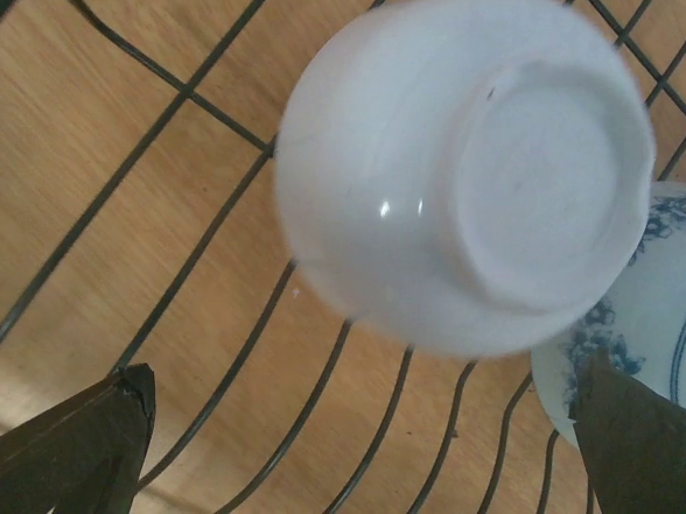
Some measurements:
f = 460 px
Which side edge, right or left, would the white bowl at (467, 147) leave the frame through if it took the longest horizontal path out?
left
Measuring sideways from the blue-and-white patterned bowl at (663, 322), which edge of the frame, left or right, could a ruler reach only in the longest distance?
left
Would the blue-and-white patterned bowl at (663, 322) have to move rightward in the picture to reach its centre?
no
